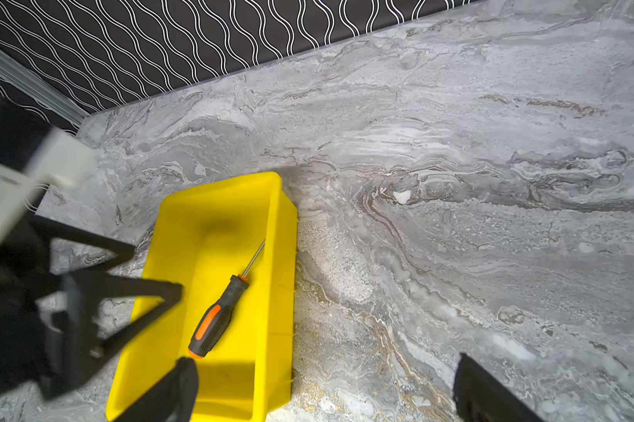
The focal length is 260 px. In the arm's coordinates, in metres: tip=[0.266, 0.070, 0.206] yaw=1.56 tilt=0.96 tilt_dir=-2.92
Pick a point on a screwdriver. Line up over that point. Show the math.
Screwdriver: at (217, 317)
Where the gripper would land: (388, 365)
Error right in the image ≈ -0.195 m
Error up in the image ≈ 0.049 m
Image right, in the arm's axes = (cos(yaw), sin(yaw)) = (cos(1.56), sin(1.56)) = (0.011, 1.000)
Image up, in the arm's axes = (-sin(yaw), cos(yaw)) = (-1.000, 0.011)
Move = error right × image right + error up × image up = -0.195 × (0.011, 1.000) + 0.049 × (-1.000, 0.011) = (-0.051, -0.194) m
Target = tip + move = (0.266, 0.070) + (-0.051, -0.194) = (0.215, -0.124) m
Length of the move = √((-0.051)² + (-0.194)²) = 0.201 m
Lined up before moving (within 0.02 m)? 0.201 ≥ 0.02, so no
